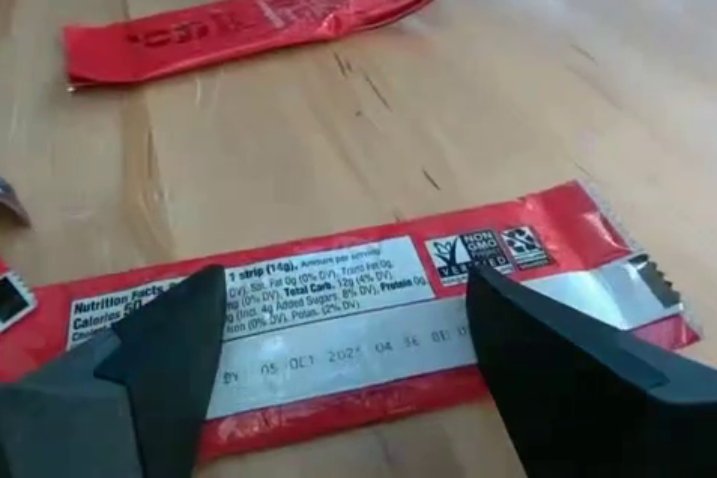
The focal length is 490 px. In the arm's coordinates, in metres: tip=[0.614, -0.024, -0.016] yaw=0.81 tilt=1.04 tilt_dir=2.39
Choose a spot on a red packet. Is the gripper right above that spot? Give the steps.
Red packet: at (353, 311)
Going straight down, the gripper lands at: (354, 307)
Offset right in the image ≈ 0.000 m
Offset up in the image ≈ -0.001 m
Image right, in the arm's axes = (cos(yaw), sin(yaw)) = (cos(0.81), sin(0.81)) = (0.689, 0.724)
Image up, in the arm's axes = (-sin(yaw), cos(yaw)) = (-0.724, 0.689)
Move = offset right · image right + offset up · image up = 0.000 · (0.689, 0.724) + (-0.001) · (-0.724, 0.689) = (0.001, -0.001) m
Target = tip + move = (0.614, -0.024) + (0.001, -0.001) = (0.615, -0.025) m
Distance to move = √(0.001² + (-0.001)²) = 0.001 m
Lined up (within 0.02 m)? 0.001 < 0.02, so yes
